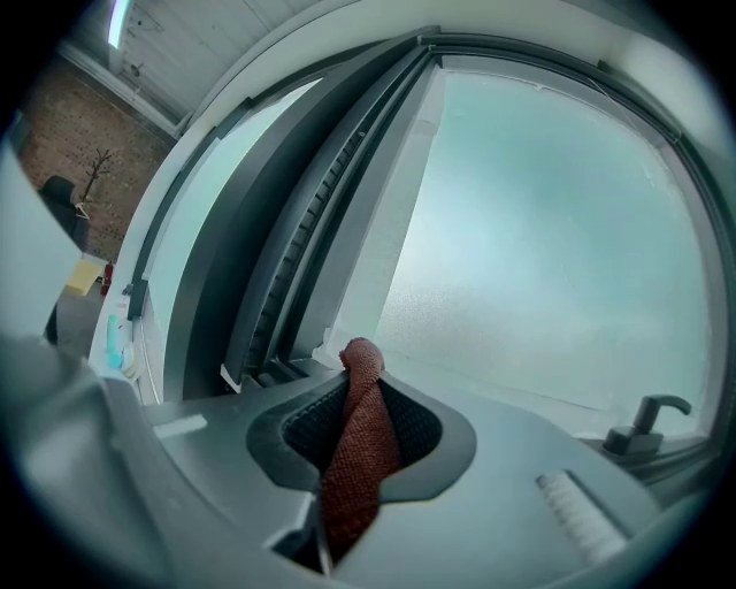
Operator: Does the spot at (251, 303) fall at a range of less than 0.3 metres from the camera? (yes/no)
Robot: yes
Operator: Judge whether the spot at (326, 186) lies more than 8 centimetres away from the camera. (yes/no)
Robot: yes
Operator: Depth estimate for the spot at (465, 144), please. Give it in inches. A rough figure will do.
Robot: 7 inches
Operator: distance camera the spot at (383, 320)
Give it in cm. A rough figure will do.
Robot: 17 centimetres
